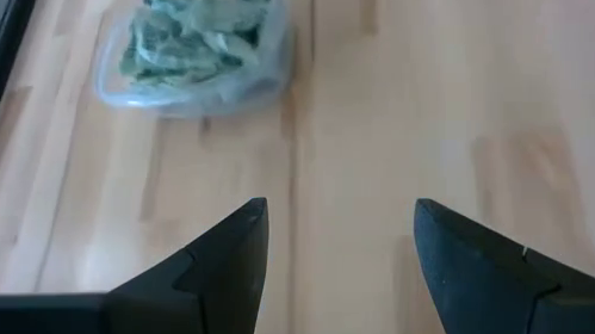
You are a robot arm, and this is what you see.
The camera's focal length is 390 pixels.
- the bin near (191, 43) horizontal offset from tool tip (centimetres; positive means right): -8
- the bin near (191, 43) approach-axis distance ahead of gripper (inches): 6
